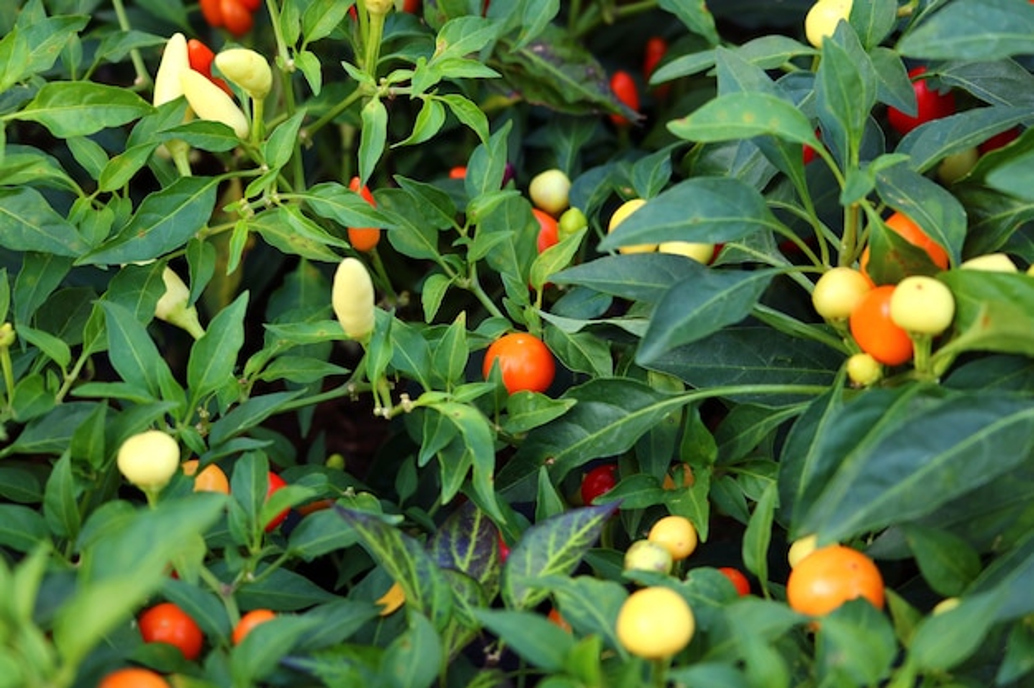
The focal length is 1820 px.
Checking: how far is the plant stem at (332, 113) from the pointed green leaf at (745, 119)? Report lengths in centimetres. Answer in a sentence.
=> The distance separating the plant stem at (332, 113) and the pointed green leaf at (745, 119) is roughly 17.5 cm.
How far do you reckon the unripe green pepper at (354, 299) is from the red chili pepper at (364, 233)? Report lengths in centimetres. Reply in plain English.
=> Straight-line distance, the unripe green pepper at (354, 299) to the red chili pepper at (364, 233): 9.3 cm.
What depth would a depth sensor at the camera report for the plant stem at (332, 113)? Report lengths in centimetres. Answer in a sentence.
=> The range from the camera to the plant stem at (332, 113) is 62.2 cm.
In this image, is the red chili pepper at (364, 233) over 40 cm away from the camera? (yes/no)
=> Yes.
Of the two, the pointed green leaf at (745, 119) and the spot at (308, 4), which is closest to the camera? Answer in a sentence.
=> Comparing the pointed green leaf at (745, 119) with the spot at (308, 4), the nearer to the camera is the pointed green leaf at (745, 119).
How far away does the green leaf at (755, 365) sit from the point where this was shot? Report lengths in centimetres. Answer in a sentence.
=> The green leaf at (755, 365) sits 56.3 cm from the camera.
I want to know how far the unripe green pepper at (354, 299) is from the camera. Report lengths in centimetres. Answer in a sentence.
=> The image puts the unripe green pepper at (354, 299) at a depth of 52.1 cm.
